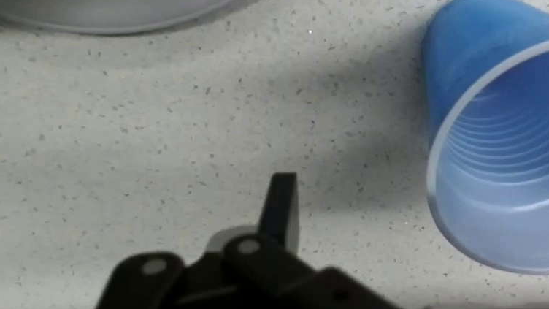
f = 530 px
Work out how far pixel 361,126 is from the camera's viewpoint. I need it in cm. around 29.3cm
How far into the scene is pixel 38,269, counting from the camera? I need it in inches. around 14.2in
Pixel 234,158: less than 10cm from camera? no
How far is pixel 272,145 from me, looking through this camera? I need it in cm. around 30.4cm
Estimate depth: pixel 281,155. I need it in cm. around 30.7cm
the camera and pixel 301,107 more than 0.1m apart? yes
